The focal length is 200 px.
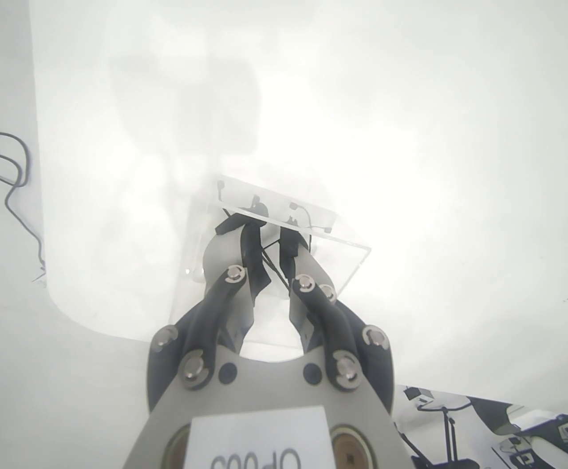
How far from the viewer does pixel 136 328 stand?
0.603ft

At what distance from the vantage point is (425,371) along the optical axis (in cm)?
27.6

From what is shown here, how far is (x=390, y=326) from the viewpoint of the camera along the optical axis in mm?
217

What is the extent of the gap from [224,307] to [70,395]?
7.533ft

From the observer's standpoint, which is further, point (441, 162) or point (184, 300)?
point (184, 300)

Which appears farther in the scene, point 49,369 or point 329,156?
point 49,369

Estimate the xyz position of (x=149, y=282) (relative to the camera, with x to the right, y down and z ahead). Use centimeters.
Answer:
(-9.9, 4.0, 15.9)

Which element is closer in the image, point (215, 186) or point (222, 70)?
point (222, 70)

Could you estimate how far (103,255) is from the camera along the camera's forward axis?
144 mm

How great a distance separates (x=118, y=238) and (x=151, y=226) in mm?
25

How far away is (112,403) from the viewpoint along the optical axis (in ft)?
5.032

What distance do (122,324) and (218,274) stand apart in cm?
14.8

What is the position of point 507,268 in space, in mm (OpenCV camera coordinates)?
(220, 33, 186)

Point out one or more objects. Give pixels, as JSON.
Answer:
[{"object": "clear plate", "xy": [341, 258]}]

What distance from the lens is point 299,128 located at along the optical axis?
0.114 metres

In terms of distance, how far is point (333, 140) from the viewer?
0.118 m

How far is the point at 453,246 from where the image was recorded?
0.547 feet

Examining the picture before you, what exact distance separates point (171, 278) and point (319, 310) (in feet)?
0.422
